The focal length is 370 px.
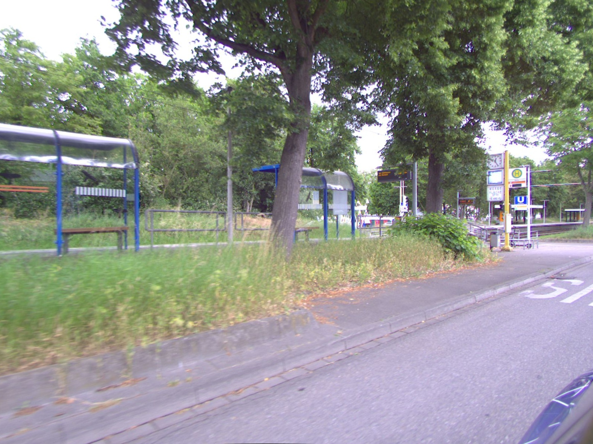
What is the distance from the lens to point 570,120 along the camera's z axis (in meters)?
27.4

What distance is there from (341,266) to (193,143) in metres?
17.0

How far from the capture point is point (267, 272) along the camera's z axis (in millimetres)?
6578

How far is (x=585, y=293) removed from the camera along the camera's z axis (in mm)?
7972

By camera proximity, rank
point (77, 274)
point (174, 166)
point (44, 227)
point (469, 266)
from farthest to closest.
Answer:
1. point (174, 166)
2. point (44, 227)
3. point (469, 266)
4. point (77, 274)

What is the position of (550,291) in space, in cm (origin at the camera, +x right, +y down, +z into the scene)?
(537, 142, 826)

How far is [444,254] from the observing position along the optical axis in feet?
36.9

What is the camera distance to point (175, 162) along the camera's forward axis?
23.1m

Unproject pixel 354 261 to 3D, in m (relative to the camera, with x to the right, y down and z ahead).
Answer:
(1.39, 0.92, 9.14)

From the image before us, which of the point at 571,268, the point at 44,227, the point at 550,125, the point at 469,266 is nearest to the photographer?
the point at 469,266

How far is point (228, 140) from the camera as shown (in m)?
9.29

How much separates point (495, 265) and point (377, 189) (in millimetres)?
36115

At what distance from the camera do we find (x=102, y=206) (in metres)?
18.7

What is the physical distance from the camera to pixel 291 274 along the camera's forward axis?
7427mm

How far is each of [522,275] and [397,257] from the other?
317cm

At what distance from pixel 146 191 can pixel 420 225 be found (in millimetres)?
14517

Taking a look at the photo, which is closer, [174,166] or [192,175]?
[174,166]

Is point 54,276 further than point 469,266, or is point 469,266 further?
point 469,266

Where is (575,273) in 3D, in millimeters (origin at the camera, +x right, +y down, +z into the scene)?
(8021, 1445, 11308)

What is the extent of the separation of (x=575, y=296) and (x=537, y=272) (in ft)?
8.94

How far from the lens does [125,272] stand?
4.27 metres

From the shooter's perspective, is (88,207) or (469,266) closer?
(469,266)

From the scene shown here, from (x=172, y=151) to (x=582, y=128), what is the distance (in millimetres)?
30283
